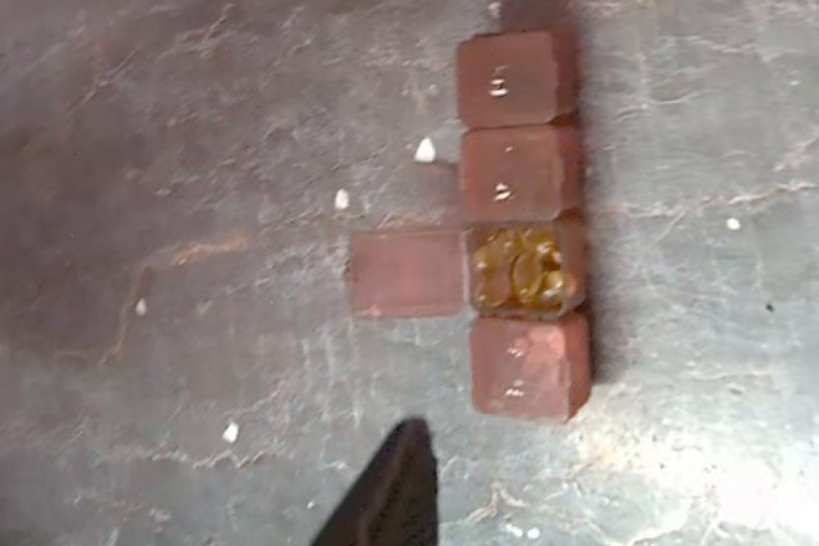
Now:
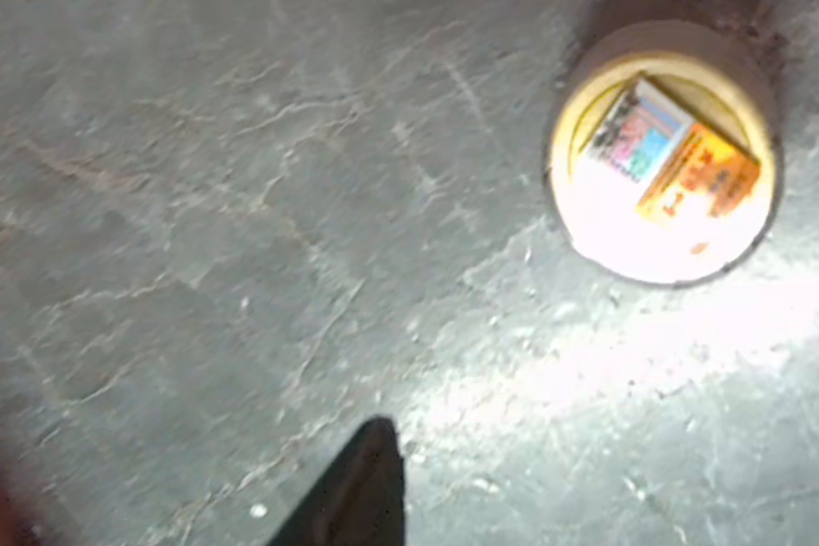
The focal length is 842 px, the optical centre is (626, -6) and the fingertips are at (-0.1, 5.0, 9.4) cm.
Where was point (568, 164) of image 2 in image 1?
out of view
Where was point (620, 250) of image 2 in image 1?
out of view
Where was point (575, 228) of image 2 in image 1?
out of view
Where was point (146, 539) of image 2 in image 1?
[651, 208]
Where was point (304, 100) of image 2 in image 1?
out of view
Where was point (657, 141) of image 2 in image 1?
out of view
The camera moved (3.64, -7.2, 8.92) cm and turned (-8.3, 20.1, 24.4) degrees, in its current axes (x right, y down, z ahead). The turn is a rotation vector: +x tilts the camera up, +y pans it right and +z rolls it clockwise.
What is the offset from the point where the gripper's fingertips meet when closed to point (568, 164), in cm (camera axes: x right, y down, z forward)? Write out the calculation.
In image 1: out of view, so can't triangulate
Estimated depth ≈ 13.7 cm
Right of the camera ≈ -1.0 cm
Down from the camera ≈ 2.6 cm
Offset = (right, down, depth) - fingertips = (-1.0, 2.6, 13.7) - (-0.1, 5.0, 9.4) = (-0.9, -2.4, 4.3) cm
If I closed now, would that point be between the fingertips? no
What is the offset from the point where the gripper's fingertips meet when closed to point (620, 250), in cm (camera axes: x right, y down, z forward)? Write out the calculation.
In image 1: out of view, so can't triangulate
Estimated depth ≈ 13.8 cm
Right of the camera ≈ -0.1 cm
Down from the camera ≈ 3.9 cm
Offset = (right, down, depth) - fingertips = (-0.1, 3.9, 13.8) - (-0.1, 5.0, 9.4) = (0.0, -1.1, 4.4) cm
If I closed now, would that point be between the fingertips? no
